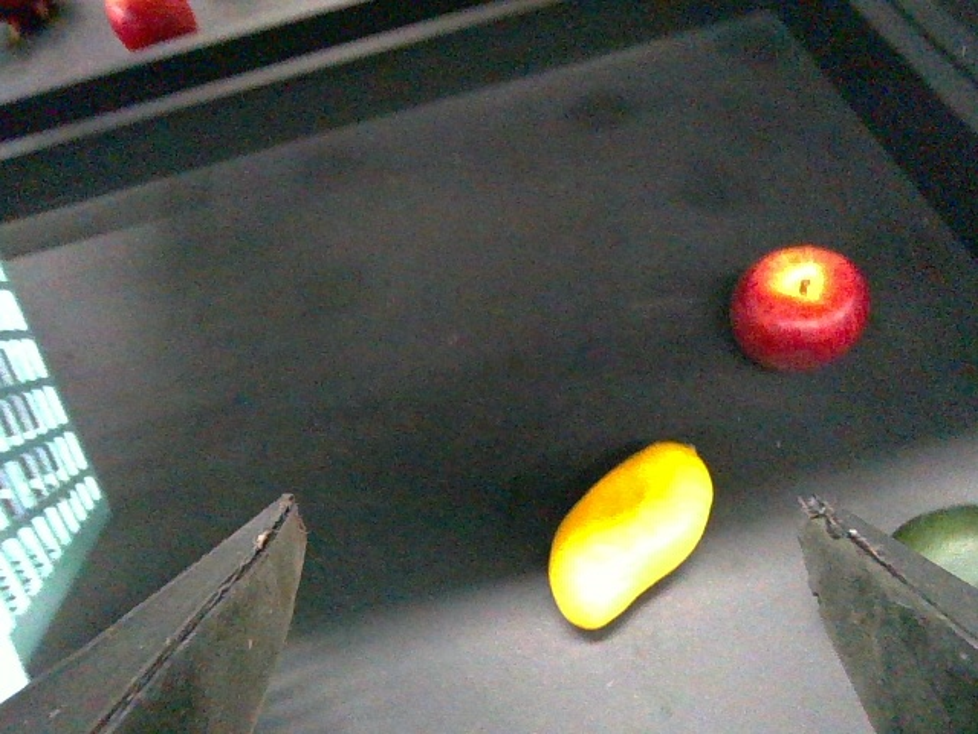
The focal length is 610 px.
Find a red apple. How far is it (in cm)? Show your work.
Position in the image: (798, 305)
Edge pixels: (800, 245), (800, 369)
Span in pixels = 369 - 245 = 124 px
Physical span ≈ 8.1 cm
Distance from the camera = focal length * physical span / span in pixels = 610 * 8.1 / 124 = 39.8 cm
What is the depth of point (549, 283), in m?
0.49
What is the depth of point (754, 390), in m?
0.41
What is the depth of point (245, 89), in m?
0.56
